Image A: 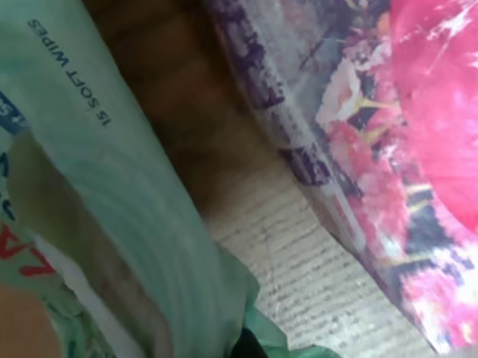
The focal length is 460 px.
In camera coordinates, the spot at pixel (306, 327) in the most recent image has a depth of 149 mm.
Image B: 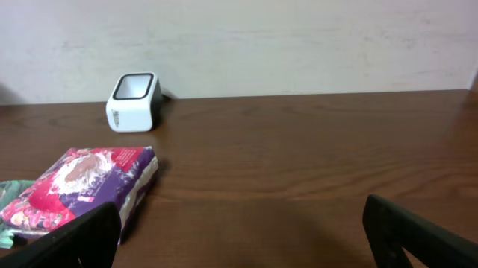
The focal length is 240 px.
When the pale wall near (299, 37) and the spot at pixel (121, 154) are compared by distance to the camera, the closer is the spot at pixel (121, 154).
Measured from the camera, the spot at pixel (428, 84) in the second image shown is 538 mm away.
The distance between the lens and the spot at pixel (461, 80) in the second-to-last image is 76 mm.
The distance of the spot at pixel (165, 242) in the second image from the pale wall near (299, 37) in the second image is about 453 mm.
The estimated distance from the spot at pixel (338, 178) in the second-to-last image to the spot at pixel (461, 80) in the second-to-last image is 25 mm.
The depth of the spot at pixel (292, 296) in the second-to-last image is 147 mm.
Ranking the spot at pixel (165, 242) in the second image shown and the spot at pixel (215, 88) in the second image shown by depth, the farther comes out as the spot at pixel (215, 88) in the second image shown.
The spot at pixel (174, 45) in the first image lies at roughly 132 mm from the camera.
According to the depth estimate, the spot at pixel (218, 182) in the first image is 139 mm from the camera.
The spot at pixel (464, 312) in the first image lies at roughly 92 mm from the camera.
